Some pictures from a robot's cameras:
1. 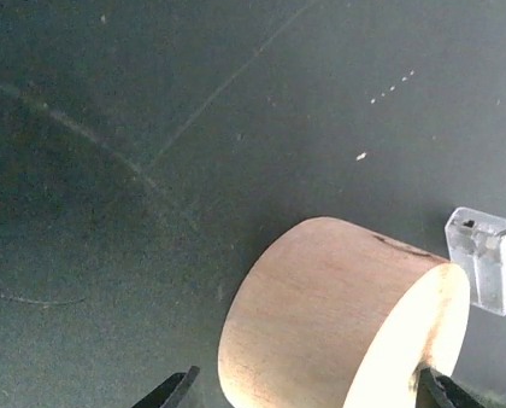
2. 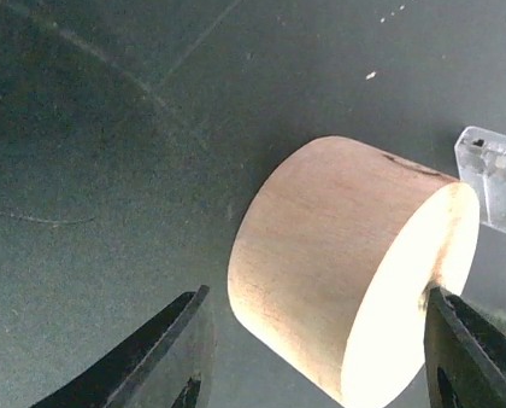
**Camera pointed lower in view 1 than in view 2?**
no

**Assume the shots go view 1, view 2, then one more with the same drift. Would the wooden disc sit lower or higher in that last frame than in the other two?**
higher

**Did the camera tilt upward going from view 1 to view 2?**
no

